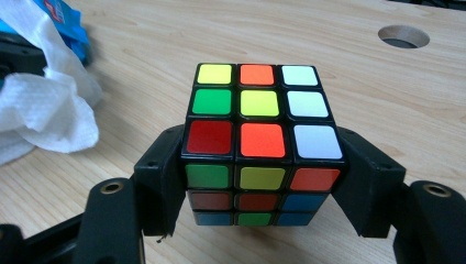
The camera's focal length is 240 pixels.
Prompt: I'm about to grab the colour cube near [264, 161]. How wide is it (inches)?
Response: approximately 2.0 in

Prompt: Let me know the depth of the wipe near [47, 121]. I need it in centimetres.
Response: approximately 15.4 cm

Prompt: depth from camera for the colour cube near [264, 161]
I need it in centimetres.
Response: approximately 7.4 cm

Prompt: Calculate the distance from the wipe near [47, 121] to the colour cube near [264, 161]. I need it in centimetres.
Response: approximately 15.3 cm

